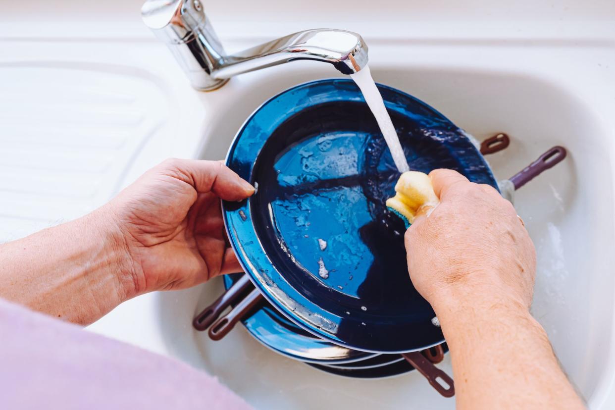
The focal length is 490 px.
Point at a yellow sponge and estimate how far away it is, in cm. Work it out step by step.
Pixel: (412, 196)
Opposite edges: (399, 216), (426, 174)
Size in the image = sqrt((426 - 399)^2 + (216 - 174)^2) = 50 px
True size ≈ 5.0 cm
Distance from the camera = focal length * true size / size in the image = 490 * 5.0 / 50 = 49.0 cm
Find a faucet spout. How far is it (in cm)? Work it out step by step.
Pixel: (297, 50)
Opposite edges: (214, 69), (366, 45)
Size in the image = sqrt((366 - 214)^2 + (69 - 45)^2) = 154 px
True size ≈ 14.2 cm
Distance from the camera = focal length * true size / size in the image = 490 * 14.2 / 154 = 45.2 cm
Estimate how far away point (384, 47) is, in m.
0.596
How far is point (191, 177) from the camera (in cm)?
49.7
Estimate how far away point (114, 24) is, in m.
0.677
